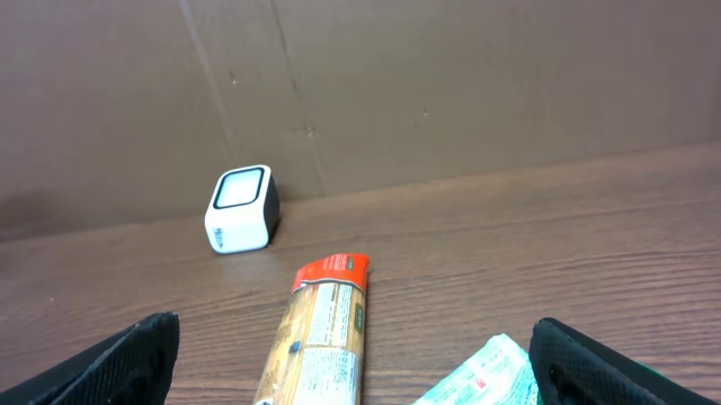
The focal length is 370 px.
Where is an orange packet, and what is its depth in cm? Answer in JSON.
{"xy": [321, 336], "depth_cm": 29.9}
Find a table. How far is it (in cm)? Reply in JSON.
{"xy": [473, 253], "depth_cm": 41.5}
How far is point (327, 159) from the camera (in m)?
0.627
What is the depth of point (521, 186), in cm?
53.6
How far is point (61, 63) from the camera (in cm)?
61.8
